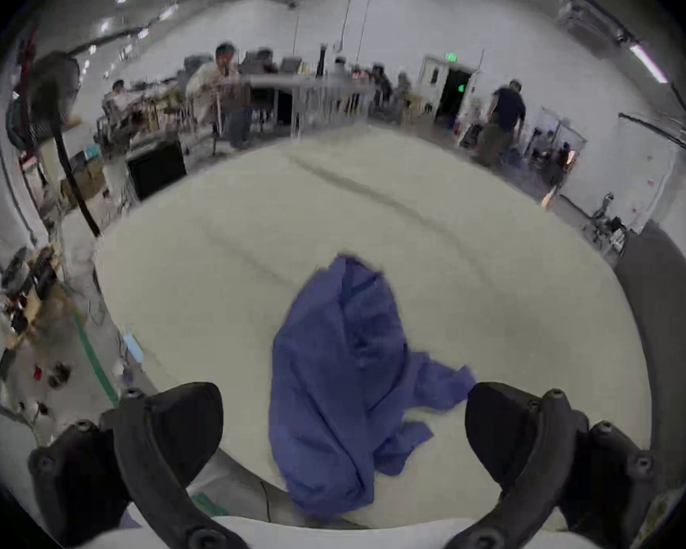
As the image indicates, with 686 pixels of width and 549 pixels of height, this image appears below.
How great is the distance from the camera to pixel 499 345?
0.29m

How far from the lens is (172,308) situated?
254 millimetres

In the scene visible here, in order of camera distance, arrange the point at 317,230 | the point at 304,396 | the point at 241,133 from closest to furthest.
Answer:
the point at 304,396 < the point at 317,230 < the point at 241,133

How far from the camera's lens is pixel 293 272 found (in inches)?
12.94

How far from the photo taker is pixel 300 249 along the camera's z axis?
1.191 feet

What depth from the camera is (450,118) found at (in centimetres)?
501.8

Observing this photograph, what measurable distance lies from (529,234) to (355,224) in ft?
2.12

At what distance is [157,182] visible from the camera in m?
1.00

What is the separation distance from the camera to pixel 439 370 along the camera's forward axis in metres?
0.25

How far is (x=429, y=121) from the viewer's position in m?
5.12

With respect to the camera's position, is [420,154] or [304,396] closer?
[304,396]

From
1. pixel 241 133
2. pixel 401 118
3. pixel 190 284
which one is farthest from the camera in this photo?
pixel 401 118

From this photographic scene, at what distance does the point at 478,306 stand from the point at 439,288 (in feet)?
0.27

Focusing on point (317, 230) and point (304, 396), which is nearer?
point (304, 396)

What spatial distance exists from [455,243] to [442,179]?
1.266 ft

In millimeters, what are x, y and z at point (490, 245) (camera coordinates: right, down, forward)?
(365, -72, 474)

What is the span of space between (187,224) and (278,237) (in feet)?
0.66

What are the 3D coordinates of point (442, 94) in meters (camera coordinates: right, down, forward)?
(2.833, -5.115, 4.555)

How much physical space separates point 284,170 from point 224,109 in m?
1.76

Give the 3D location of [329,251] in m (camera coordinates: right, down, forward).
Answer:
(-0.023, -0.039, 0.368)

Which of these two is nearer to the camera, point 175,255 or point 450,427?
point 450,427

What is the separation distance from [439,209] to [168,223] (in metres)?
0.64

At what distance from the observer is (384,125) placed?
3.60 m
